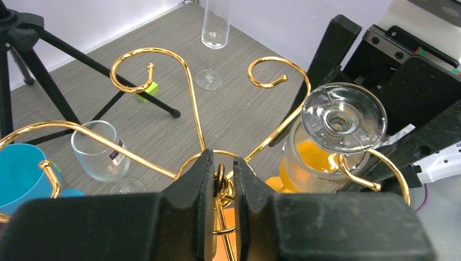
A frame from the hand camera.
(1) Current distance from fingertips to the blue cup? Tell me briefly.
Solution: Looks like 362 millimeters.
